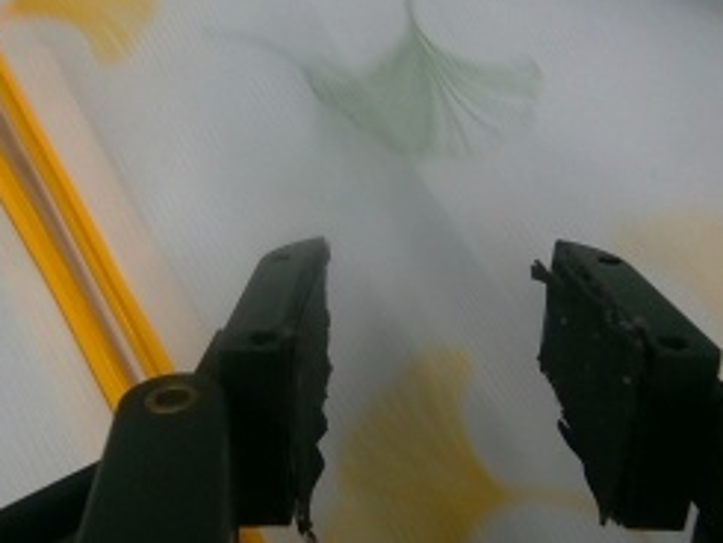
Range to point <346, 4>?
Roughly 164mm.
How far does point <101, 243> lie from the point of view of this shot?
Roughly 138mm.
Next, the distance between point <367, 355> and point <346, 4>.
Roughly 91mm.
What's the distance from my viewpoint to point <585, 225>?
Roughly 148mm.
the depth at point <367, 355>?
Roughly 134mm.
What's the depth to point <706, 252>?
Roughly 147mm.
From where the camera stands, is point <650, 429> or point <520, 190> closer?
Point <650, 429>.
